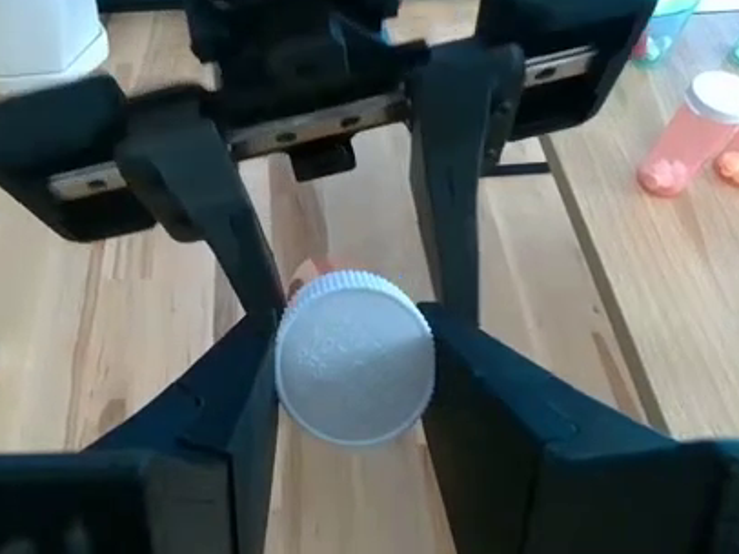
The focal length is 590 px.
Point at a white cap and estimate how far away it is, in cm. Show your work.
Location: (352, 348)
Endpoints: (354, 272), (354, 445)
Span in the image = 445 − 272 = 173 px
Actual span ≈ 2.7 cm
Distance from the camera = focal length × actual span ÷ span in the image = 590 × 2.7 ÷ 173 = 9.2 cm
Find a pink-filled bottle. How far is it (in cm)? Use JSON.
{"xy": [721, 101], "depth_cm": 25.2}
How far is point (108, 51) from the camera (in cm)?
60.1
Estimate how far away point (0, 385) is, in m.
0.402
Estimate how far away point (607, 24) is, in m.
0.180
